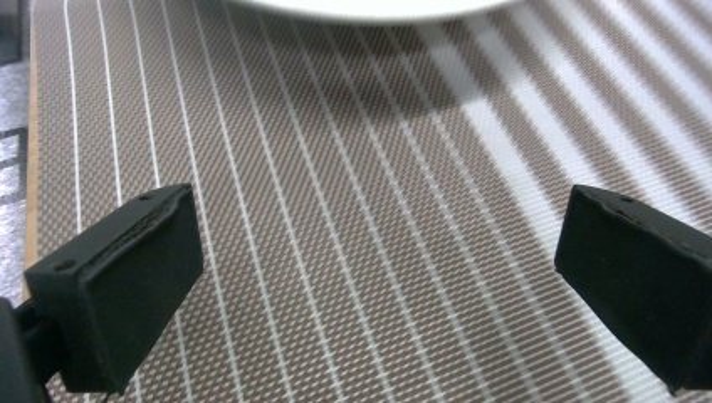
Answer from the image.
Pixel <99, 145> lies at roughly 0.128 metres from the camera.
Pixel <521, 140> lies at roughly 0.136 metres from the camera.
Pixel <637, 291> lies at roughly 0.068 metres from the camera.
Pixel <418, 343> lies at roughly 0.105 metres from the camera.
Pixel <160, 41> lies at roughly 0.149 metres from the camera.
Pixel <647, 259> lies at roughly 0.066 metres from the camera.
